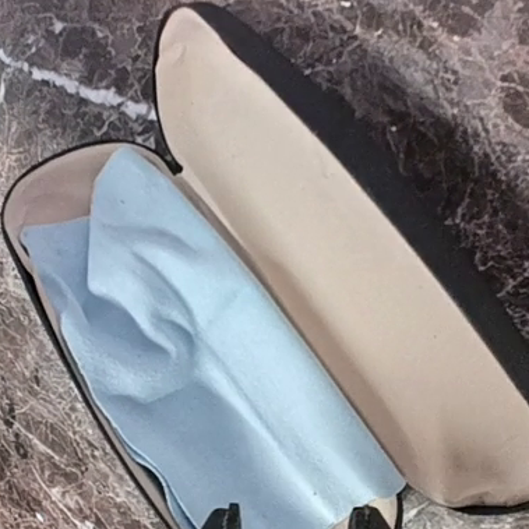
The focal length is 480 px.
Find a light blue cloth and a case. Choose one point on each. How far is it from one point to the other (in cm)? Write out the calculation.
Light blue cloth: at (208, 383), depth ≈ 13.3 cm
Case: at (394, 309), depth ≈ 10.0 cm
Gap in the image plane ≈ 5.1 cm
Depth gap = 13.3 - 10.0 = 3.3 cm
Straight-line distance = sqrt(gap in the image plane^2 + depth gap^2) = sqrt(5.1^2 + 3.3^2) = 6.1 cm
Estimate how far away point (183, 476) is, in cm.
11.5
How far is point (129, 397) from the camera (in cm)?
11.9
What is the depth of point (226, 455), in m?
0.13
